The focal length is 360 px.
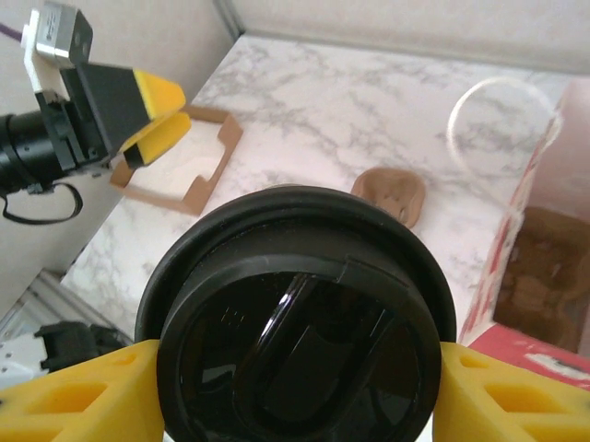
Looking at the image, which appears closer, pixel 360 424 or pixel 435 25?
pixel 360 424

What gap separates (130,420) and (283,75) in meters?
0.800

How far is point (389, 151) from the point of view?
0.619 metres

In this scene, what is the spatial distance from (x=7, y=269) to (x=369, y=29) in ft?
2.817

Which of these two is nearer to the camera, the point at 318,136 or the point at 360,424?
the point at 360,424

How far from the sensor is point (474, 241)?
1.675 ft

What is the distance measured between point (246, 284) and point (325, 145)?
0.610 meters

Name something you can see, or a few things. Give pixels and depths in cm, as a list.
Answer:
- flat cardboard tray (175, 175): 73.4 cm
- black lid (300, 340): 8.3 cm

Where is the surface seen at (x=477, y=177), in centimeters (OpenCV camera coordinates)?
(27.9, -7.1, 55.0)

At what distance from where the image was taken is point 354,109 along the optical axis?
26.92 inches

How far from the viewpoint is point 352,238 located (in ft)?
0.287

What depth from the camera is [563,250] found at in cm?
45.4

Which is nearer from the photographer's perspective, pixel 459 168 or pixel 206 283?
pixel 206 283

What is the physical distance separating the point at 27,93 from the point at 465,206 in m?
0.743

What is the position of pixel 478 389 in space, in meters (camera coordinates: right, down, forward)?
(0.035, 0.031, 0.068)

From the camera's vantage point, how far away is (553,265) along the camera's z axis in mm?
458

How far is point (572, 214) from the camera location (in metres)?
0.433

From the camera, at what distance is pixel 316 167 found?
652mm
